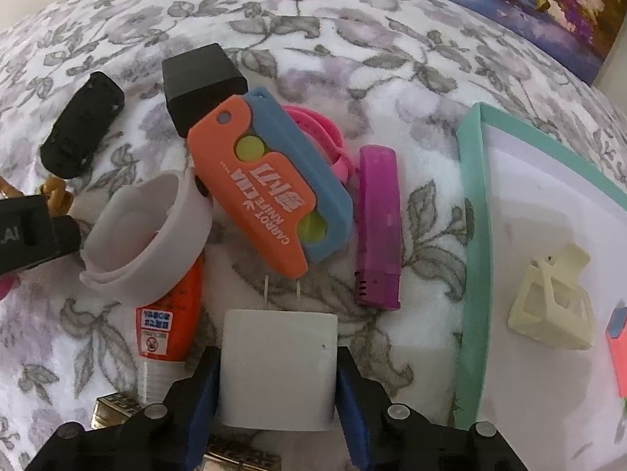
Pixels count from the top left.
- To avoid crossing, the arm entering from the image's right edge should take which object, the purple lighter or the smooth white charger cube @ (277, 357)?
= the purple lighter
- Imagine looking back at the camera from the far side of the scene. Would the smooth white charger cube @ (277, 357) be on your right or left compared to the purple lighter?
= right
